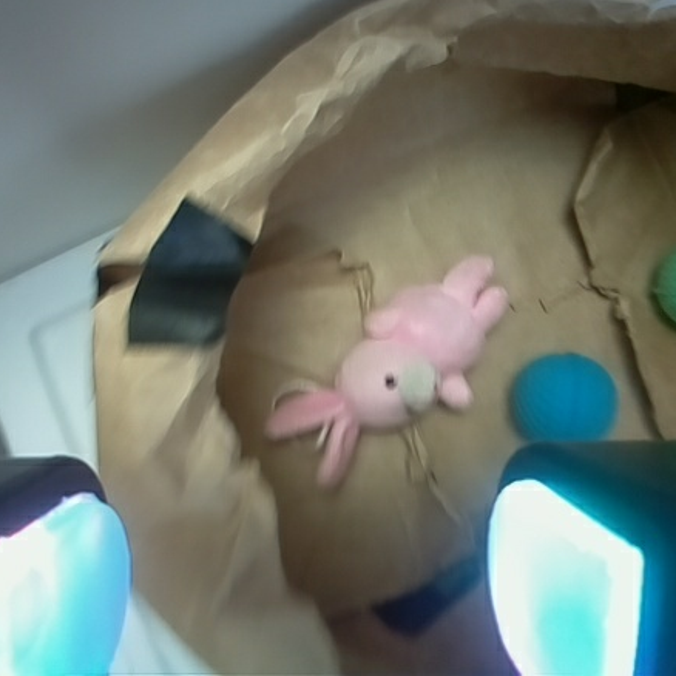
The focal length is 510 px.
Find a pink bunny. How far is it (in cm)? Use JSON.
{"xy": [415, 352], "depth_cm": 18.6}
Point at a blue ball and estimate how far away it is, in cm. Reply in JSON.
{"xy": [564, 397], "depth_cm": 18.9}
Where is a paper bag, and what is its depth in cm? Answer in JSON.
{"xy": [432, 131], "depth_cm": 21.8}
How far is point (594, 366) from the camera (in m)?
0.193
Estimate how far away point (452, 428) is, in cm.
21.9
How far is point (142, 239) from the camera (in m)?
0.121
